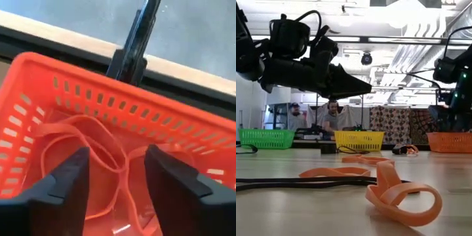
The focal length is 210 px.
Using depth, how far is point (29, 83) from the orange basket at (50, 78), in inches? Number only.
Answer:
0.5
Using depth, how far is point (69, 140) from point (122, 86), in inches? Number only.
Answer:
2.5
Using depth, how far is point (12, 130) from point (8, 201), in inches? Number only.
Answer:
3.7
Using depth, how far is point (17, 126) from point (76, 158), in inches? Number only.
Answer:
2.2
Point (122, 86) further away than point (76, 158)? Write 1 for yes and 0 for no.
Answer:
1
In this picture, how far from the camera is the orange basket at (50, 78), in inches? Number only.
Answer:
4.6
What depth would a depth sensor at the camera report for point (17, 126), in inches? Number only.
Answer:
4.7
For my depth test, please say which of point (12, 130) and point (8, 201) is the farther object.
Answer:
point (12, 130)
